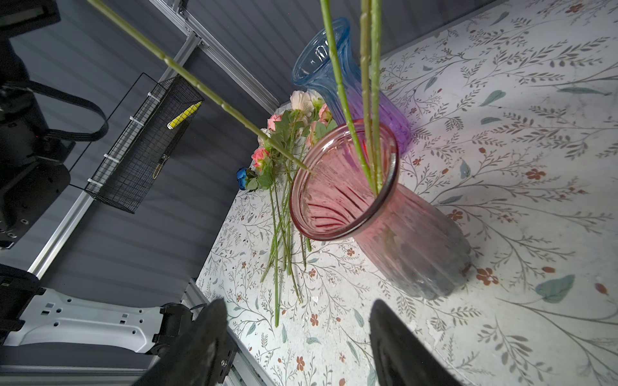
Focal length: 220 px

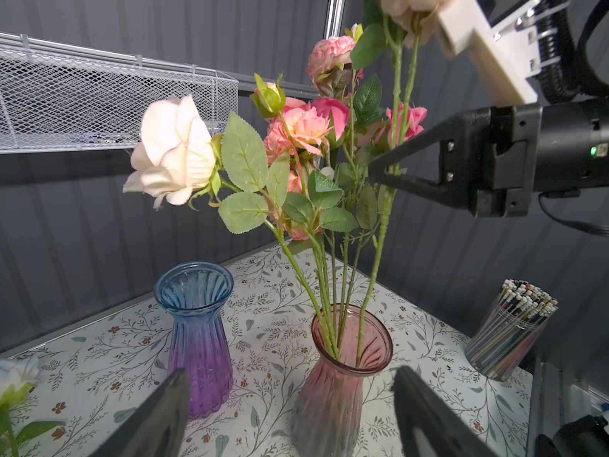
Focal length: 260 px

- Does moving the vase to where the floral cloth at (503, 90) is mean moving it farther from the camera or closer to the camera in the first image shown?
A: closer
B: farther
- B
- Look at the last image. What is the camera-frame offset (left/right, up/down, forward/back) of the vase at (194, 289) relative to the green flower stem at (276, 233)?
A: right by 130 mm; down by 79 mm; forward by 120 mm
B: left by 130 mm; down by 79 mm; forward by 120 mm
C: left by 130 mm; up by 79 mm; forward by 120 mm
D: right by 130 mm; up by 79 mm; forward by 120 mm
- B
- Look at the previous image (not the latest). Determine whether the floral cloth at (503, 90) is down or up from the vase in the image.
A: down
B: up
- B
